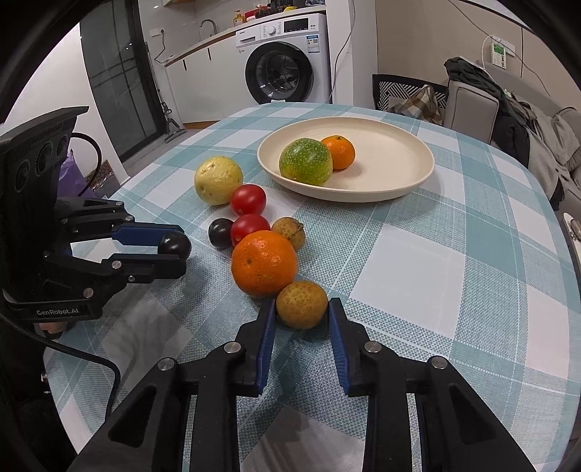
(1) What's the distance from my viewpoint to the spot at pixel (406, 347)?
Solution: Roughly 11.3 cm from the viewpoint.
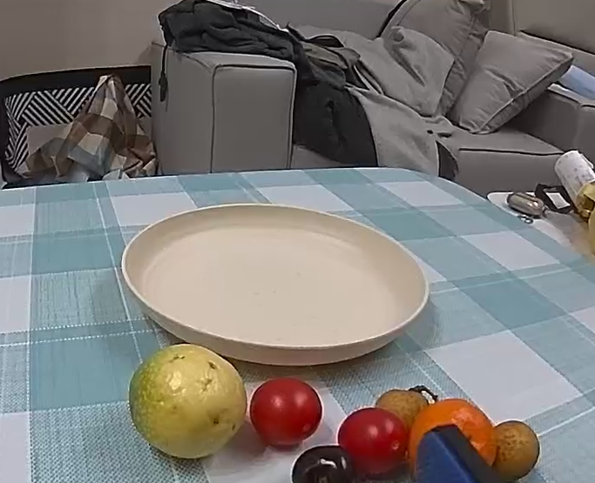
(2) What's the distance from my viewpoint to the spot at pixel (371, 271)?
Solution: Roughly 39.1 cm from the viewpoint.
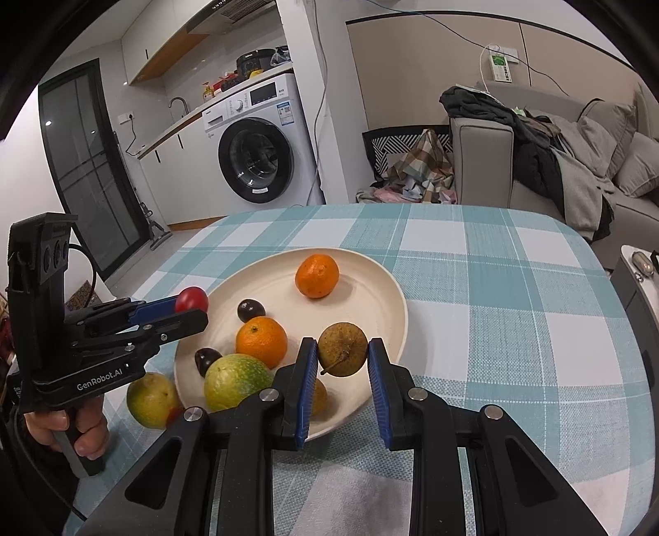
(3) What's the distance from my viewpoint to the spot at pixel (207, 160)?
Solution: Roughly 135.4 cm from the viewpoint.
